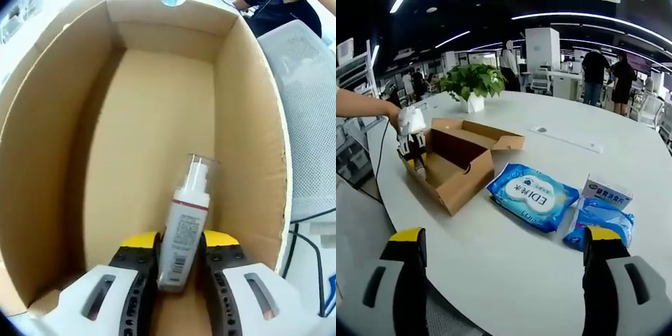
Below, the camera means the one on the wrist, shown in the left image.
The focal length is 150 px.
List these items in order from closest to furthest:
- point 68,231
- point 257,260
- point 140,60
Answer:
point 257,260 → point 68,231 → point 140,60

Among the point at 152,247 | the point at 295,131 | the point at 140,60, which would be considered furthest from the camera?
the point at 295,131

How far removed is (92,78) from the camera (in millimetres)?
130

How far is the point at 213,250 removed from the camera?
0.075 m

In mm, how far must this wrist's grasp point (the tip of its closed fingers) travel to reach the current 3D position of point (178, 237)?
32

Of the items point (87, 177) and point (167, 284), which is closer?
point (167, 284)

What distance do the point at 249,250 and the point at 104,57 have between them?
244mm

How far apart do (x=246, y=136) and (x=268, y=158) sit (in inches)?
1.14

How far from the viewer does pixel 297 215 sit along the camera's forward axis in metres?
0.146

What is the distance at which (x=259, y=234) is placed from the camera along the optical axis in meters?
0.067

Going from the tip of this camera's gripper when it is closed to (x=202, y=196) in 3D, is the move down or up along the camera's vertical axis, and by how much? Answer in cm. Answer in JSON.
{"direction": "up", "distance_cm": 2.9}

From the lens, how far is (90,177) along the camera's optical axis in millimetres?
128

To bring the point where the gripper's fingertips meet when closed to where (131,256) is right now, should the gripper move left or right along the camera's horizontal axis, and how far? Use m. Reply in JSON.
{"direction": "left", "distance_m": 0.030}

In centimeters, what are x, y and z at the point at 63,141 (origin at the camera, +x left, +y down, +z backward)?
(9.6, -2.3, -10.9)

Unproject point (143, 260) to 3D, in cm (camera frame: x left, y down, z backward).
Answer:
(1.4, 5.2, -7.0)

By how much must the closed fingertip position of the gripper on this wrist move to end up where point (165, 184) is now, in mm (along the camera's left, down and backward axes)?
(10, -34, -12)

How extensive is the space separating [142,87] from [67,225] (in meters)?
0.170

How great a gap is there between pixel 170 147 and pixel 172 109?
43 millimetres

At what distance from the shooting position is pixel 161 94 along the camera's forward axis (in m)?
0.151

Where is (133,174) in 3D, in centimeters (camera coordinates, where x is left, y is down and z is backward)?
(3.2, 0.5, -13.4)

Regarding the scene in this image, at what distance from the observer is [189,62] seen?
16.5 centimetres

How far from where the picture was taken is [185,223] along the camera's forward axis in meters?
0.096

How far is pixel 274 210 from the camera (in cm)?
5.9

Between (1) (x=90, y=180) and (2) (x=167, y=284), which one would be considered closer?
(2) (x=167, y=284)

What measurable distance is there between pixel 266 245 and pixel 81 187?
154mm

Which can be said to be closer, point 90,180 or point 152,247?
point 152,247
